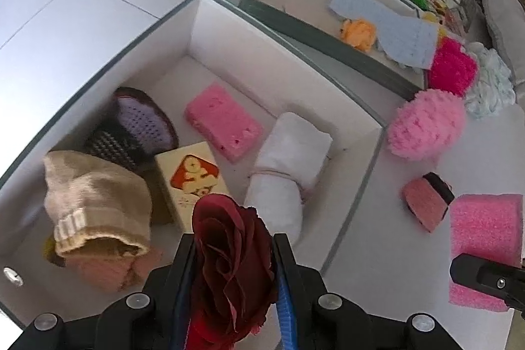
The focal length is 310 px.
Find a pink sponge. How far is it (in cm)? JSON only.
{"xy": [225, 121], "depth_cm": 28.9}
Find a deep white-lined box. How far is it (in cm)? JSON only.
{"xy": [152, 51], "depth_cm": 24.2}
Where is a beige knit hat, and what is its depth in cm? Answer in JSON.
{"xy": [97, 207], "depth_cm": 16.8}
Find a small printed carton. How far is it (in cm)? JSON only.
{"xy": [192, 179], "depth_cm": 25.3}
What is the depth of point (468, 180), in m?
0.403
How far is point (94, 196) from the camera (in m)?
0.170
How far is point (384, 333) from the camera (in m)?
0.067
